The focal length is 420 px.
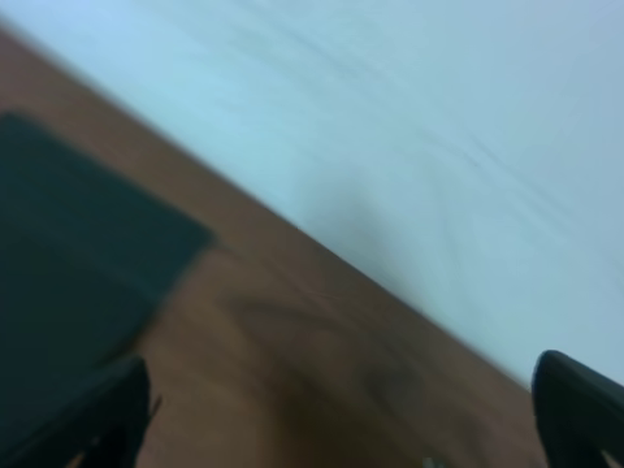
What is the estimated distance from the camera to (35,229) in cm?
31.9

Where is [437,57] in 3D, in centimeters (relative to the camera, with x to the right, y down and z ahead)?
(9.1, -12.8, 29.9)

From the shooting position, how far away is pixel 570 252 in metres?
0.34

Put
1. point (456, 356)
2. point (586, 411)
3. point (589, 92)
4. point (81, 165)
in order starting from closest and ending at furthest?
point (586, 411), point (589, 92), point (81, 165), point (456, 356)

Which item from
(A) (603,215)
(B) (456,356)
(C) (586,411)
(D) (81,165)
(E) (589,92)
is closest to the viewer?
(C) (586,411)

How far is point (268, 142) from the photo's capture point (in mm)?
388

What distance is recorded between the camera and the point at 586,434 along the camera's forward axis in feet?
0.24

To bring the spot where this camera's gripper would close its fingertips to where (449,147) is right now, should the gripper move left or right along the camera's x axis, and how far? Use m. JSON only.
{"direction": "right", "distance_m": 0.105}

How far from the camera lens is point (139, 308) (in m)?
0.32

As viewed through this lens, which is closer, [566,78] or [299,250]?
[566,78]

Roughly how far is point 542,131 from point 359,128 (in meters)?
0.14

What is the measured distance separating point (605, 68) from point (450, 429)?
302mm

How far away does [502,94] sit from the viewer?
0.30m

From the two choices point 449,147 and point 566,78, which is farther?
point 449,147

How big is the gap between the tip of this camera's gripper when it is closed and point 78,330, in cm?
25.4

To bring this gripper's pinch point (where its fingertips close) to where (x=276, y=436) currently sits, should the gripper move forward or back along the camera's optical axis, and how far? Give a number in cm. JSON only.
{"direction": "forward", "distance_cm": 20.8}

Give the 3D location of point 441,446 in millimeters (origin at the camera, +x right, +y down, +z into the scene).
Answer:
(108, 177, 345)

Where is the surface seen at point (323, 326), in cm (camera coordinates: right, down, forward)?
(1.0, 8.0, 36.6)

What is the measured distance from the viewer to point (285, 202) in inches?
16.34

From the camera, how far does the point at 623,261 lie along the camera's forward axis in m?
0.33

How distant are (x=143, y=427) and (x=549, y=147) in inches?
12.50

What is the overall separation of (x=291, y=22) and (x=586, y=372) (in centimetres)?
31.9

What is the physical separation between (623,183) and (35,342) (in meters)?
0.42

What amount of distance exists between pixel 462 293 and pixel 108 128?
369 millimetres

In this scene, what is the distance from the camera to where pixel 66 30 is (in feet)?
1.32

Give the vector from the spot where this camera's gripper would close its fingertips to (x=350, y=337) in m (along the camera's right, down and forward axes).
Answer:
(0.029, 0.056, 0.276)

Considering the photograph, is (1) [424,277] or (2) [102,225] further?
(1) [424,277]
